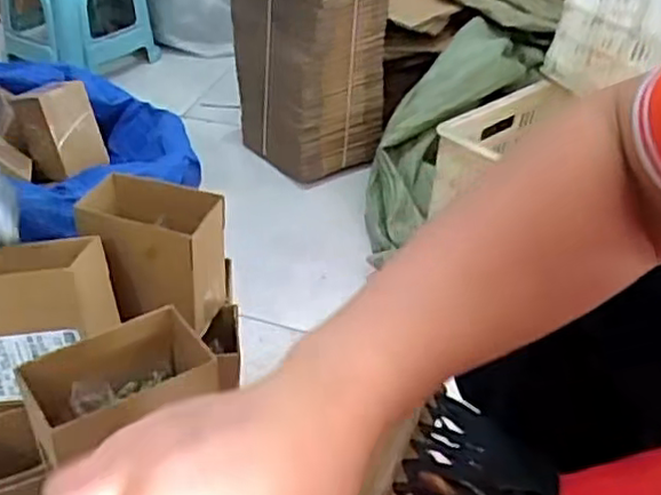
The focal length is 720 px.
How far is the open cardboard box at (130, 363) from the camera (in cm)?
63.4
